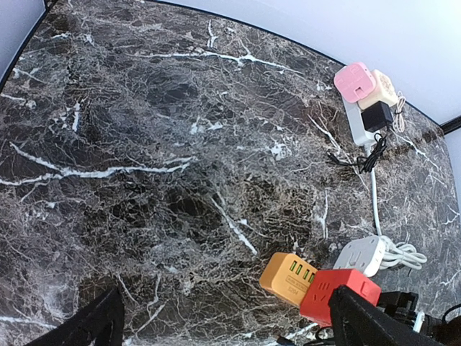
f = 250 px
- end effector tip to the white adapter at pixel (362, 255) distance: 22.6 cm
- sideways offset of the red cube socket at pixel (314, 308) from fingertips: 9.3 cm to the right
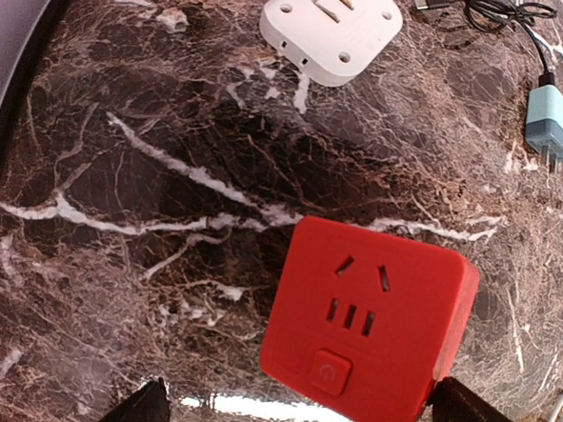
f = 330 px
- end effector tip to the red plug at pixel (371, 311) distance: 3.6 cm
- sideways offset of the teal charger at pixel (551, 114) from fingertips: 17.0 cm to the right
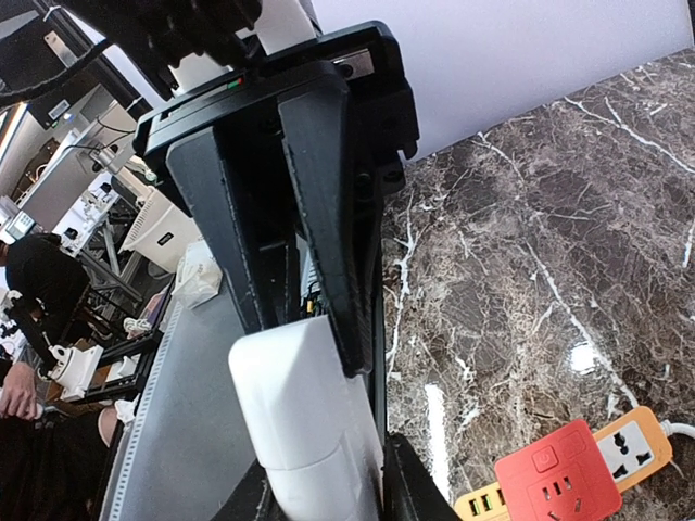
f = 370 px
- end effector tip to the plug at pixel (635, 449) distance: 22.5 cm
